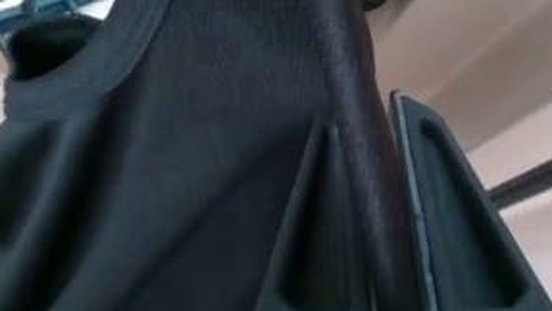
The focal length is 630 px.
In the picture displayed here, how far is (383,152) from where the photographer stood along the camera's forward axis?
0.345 feet

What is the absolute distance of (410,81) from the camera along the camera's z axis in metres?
0.849

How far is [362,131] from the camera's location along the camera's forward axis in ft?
0.328

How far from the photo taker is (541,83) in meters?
0.656

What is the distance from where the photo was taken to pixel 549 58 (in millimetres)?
646

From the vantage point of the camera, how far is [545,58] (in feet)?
2.138
